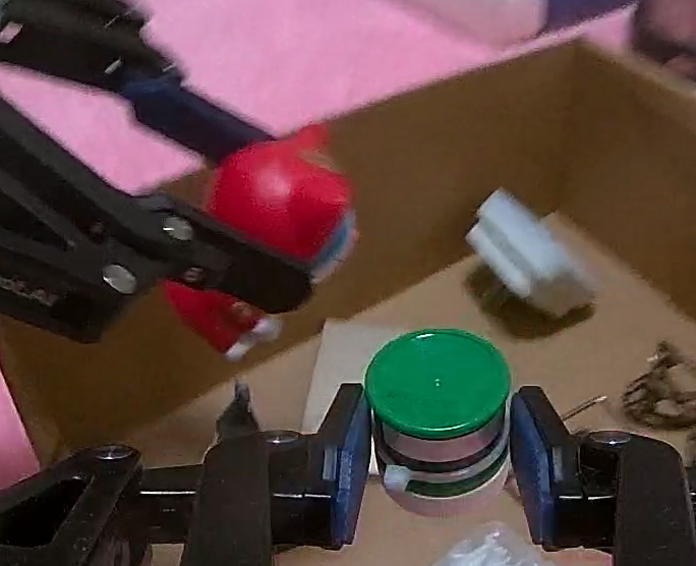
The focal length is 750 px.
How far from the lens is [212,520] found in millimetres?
79

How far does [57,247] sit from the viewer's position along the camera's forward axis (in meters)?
0.144

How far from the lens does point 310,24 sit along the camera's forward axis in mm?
658

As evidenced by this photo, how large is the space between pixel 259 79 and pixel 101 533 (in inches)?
21.59

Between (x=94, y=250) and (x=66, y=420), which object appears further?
(x=66, y=420)

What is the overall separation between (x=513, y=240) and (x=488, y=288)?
57 millimetres

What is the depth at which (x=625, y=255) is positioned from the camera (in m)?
0.423

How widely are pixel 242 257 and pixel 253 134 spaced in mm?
54

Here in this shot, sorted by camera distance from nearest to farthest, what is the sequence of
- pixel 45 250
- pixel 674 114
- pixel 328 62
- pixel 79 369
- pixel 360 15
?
pixel 45 250, pixel 79 369, pixel 674 114, pixel 328 62, pixel 360 15

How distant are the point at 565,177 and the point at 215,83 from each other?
0.956 ft

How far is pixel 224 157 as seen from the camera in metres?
0.231

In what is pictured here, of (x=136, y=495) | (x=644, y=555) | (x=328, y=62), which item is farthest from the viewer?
(x=328, y=62)

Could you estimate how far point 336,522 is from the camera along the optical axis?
0.098 metres

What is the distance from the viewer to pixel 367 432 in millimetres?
134

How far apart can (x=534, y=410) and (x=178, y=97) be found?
5.64 inches

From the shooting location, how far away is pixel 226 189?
20.9cm

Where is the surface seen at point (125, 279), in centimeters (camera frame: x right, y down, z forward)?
(-4.6, 0.0, 15.5)

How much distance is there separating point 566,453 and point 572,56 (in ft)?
1.095

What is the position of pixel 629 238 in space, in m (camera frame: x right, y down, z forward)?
(0.159, -0.024, 0.413)

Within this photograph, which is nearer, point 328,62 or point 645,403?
point 645,403

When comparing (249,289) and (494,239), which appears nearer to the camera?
(249,289)

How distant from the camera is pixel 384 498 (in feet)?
1.073

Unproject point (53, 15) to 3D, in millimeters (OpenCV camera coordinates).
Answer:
(-84, -72, 193)
